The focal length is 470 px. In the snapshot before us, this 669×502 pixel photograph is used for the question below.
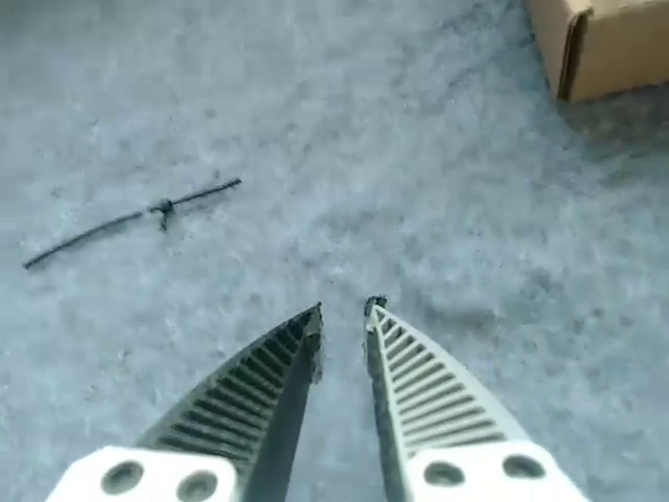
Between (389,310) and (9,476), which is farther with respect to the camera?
(9,476)

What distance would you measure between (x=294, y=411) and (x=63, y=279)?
14.5cm

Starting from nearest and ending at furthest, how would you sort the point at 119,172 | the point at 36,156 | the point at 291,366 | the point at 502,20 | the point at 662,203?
the point at 291,366
the point at 662,203
the point at 502,20
the point at 119,172
the point at 36,156

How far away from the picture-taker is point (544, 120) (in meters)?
0.154

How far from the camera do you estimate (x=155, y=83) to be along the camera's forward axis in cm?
22.1

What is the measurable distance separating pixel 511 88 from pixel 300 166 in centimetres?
7.9

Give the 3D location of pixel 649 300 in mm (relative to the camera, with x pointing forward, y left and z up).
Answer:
(129, -86, -14)

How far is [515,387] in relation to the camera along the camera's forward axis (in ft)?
0.439

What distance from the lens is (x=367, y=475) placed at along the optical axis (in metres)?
0.141

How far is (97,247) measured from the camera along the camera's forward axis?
0.202 metres

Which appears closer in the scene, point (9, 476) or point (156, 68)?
point (9, 476)

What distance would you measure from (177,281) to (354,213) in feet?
0.244

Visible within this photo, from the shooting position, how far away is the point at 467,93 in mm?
167

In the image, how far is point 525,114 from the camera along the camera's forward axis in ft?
0.516

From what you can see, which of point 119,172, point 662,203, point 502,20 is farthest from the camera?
point 119,172

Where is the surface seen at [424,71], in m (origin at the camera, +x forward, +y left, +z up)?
(0.175, -0.034, 0.066)

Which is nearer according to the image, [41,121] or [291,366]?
[291,366]

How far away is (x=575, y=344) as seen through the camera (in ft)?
0.434

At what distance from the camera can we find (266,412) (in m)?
0.093

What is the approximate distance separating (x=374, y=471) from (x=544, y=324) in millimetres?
65

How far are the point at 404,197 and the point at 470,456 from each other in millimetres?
101

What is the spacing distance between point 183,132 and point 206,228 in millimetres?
49

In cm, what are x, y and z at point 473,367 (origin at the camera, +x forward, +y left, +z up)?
(13.9, -4.1, -3.4)
